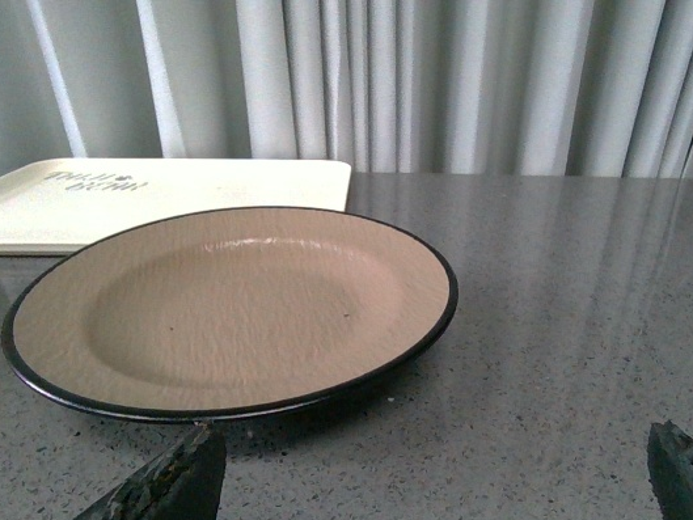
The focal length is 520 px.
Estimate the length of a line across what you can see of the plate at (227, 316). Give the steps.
Physical size ≈ 21.2 cm
Edges: (2, 335), (457, 293)
Size in the image = √((457 - 2)² + (335 - 293)²) = 457 px
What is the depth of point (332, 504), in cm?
21.3
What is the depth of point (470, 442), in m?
0.246
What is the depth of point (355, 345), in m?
0.268
